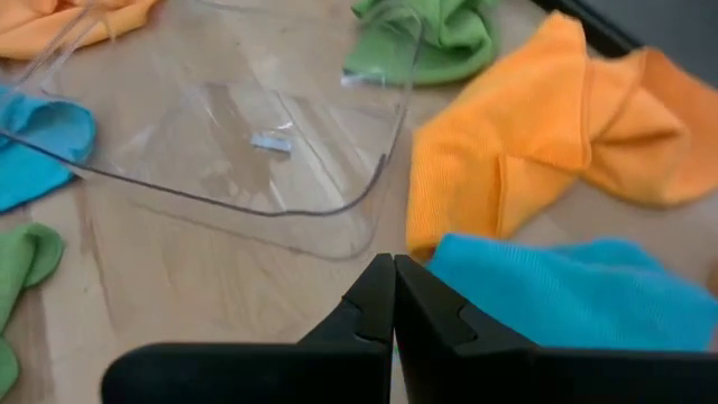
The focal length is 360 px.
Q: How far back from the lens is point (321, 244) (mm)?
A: roughly 285 mm
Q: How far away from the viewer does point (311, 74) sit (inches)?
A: roughly 14.6 in
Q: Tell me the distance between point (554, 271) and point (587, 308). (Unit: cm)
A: roughly 2.2 cm
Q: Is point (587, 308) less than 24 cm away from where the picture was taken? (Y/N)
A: Y
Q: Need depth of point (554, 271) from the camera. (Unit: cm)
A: roughly 18.3 cm
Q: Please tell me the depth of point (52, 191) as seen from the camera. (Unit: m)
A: roughly 0.328 m
